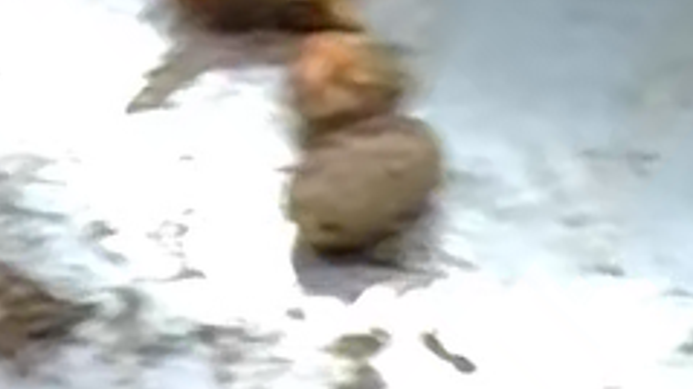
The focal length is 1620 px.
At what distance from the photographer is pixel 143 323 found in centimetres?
59.3

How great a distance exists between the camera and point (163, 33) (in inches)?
26.09

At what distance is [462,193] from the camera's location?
24.41 inches

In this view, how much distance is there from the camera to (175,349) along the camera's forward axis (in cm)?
58.9

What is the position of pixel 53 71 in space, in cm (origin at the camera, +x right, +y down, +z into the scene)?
(-11.8, -5.0, 64.9)

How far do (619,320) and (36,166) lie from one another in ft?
0.750

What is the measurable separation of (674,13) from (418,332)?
0.616 ft

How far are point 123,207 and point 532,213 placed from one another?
0.156 meters

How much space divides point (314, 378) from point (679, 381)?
0.130 meters

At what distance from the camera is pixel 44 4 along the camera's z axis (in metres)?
0.667

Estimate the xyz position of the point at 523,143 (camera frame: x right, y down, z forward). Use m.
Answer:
(0.069, -0.020, 0.635)

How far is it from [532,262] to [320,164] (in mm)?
89

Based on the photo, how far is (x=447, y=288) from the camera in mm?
602

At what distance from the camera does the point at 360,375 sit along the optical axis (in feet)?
1.919

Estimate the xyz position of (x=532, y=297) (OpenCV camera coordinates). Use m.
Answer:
(0.068, 0.038, 0.599)

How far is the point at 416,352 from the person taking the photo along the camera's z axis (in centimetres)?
58.9

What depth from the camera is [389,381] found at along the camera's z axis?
58.4cm

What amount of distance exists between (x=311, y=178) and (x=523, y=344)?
0.319 feet
